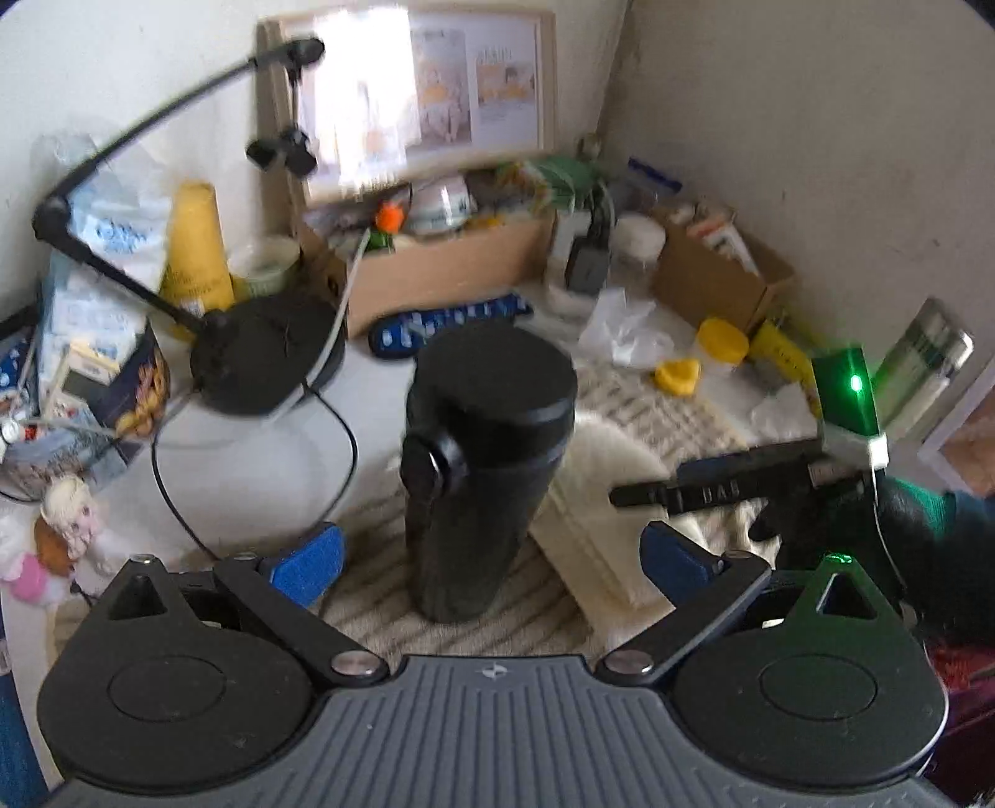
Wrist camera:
**For someone standing in front of the camera and facing it, is the striped towel at 660,411 to their right or left?
a. left
b. right**
a.

**With col = 1 - int(2 * x / width), which index would the striped towel at 660,411 get, column 0 or column 1?
a. column 0
b. column 1**
a.

